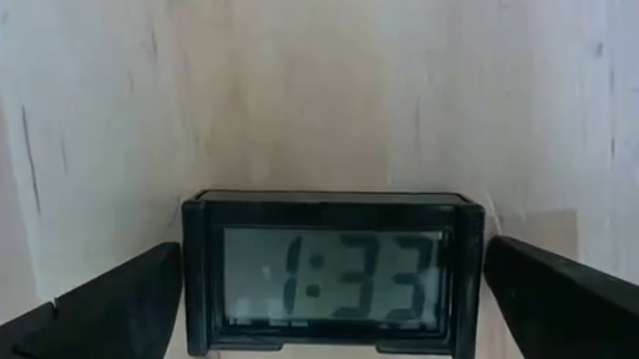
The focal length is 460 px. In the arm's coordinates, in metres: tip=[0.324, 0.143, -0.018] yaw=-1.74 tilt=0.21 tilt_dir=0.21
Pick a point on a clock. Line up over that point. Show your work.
Clock: at (331, 275)
Spot straight below the gripper: (348, 263)
Gap right in the picture: about -0.004 m
Gap up in the picture: about 0.001 m
Picture right, in the arm's axes = (cos(yaw), sin(yaw)) = (cos(-1.74), sin(-1.74)) = (-0.168, -0.986)
Picture up, in the arm's axes = (-sin(yaw), cos(yaw)) = (0.986, -0.168)
Move = gap right * picture right + gap up * picture up = -0.004 * (-0.168, -0.986) + 0.001 * (0.986, -0.168) = (0.002, 0.004) m
New position = tip + move = (0.324, 0.143) + (0.002, 0.004) = (0.326, 0.147) m
Distance to move = sqrt(0.002^2 + 0.004^2) = 0.004 m
Lined up before the move (within 0.02 m)? 0.004 < 0.02, so yes
